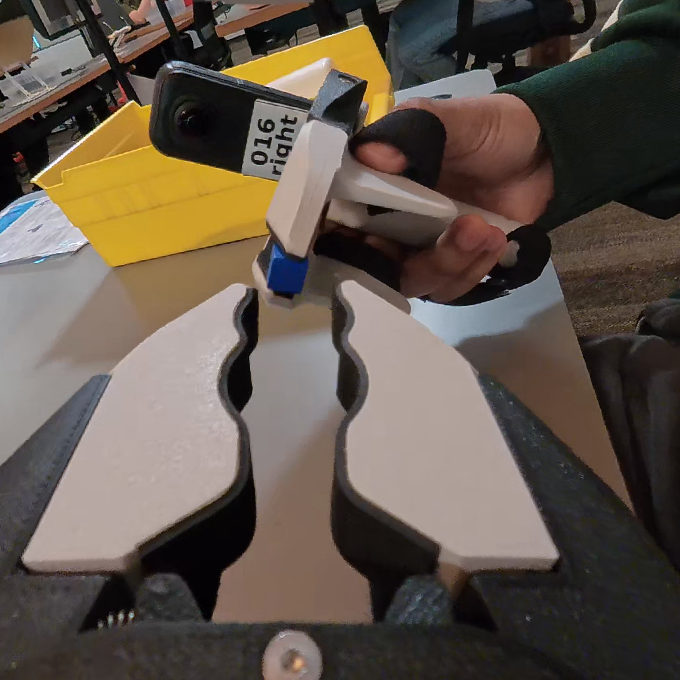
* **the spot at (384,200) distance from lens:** 16.0 cm
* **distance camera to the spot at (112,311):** 40.8 cm
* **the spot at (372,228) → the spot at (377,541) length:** 16.7 cm
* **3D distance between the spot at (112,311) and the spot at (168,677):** 40.5 cm
